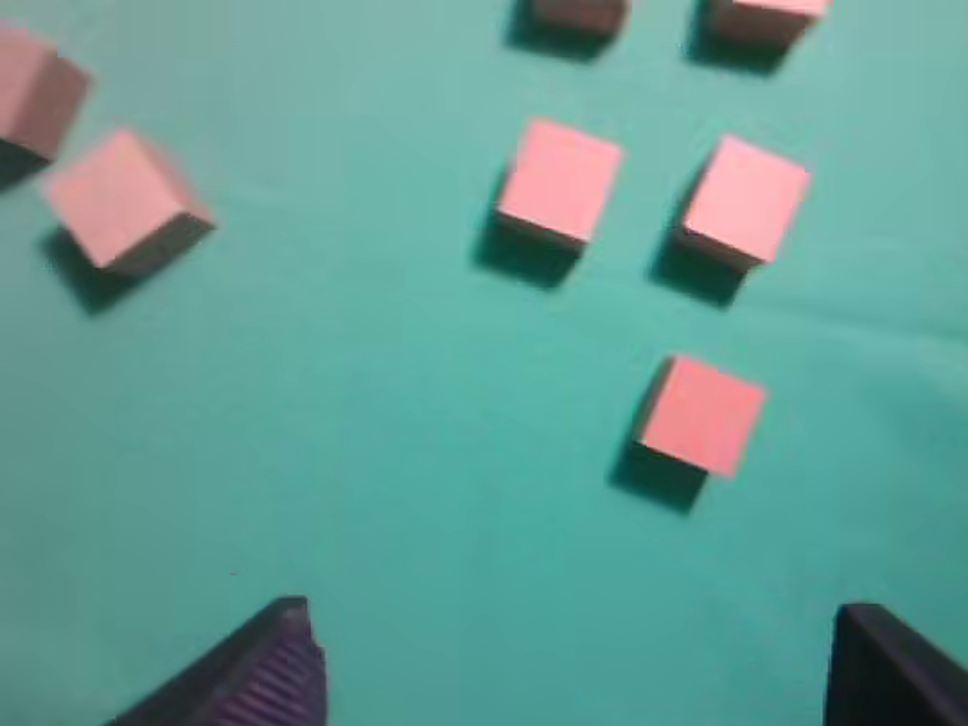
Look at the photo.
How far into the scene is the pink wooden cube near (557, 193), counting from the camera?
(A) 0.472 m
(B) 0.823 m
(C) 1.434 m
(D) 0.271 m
(D) 0.271 m

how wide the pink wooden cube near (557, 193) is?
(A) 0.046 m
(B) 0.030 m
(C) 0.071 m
(B) 0.030 m

